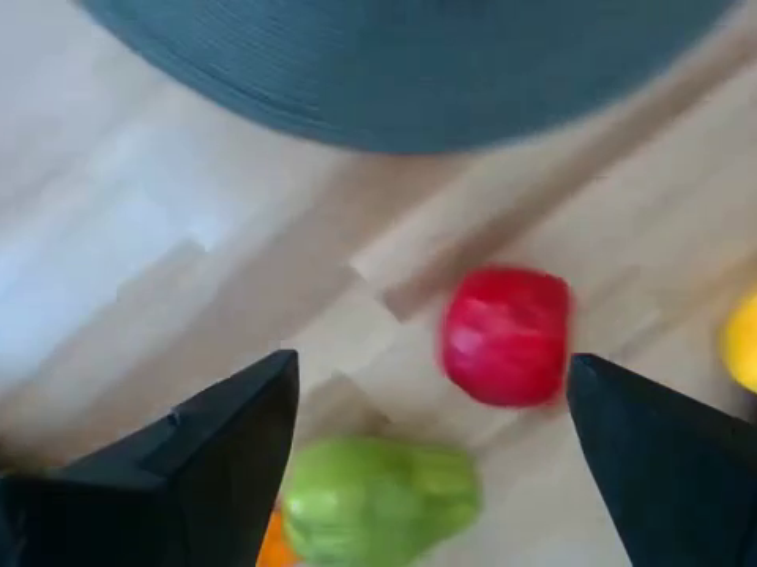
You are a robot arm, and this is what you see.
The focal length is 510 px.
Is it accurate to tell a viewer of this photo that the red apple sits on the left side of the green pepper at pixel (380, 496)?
no
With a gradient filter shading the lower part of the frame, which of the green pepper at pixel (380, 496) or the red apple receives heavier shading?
the green pepper
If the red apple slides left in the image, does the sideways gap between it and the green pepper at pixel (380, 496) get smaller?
yes
